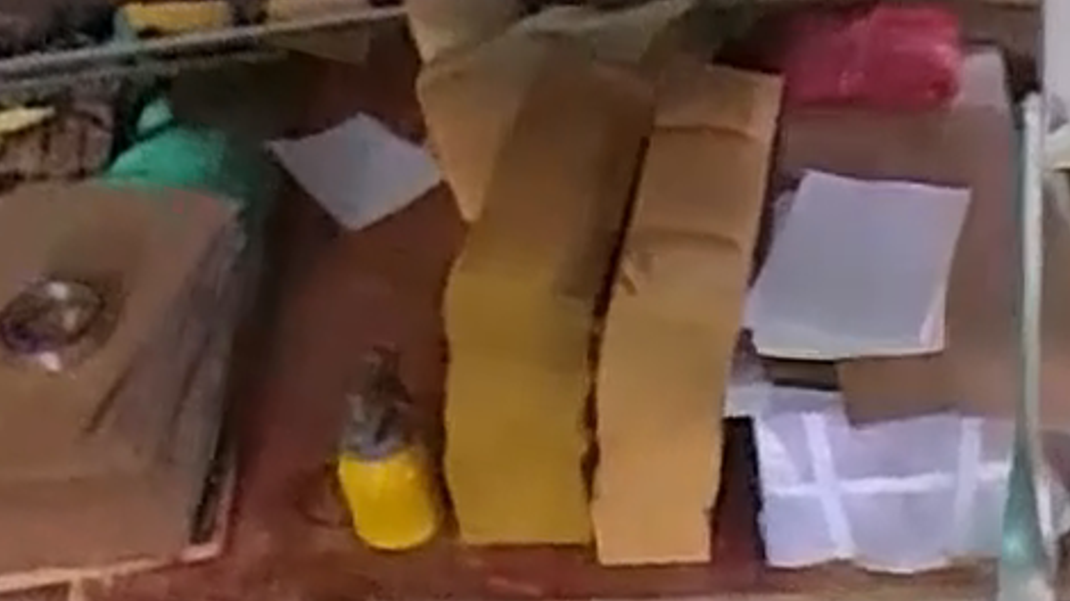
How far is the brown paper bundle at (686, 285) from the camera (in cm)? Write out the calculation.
Endpoints: (715, 65), (634, 566)
Physical size ~ 34.2 cm
Size in pixels = sqrt((715 - 634)**2 + (566 - 65)**2) = 508 px
Focal length ~ 1700 px
Depth = focal length * physical size / size in pixels = 1700 * 34.2 / 508 = 114.4 cm
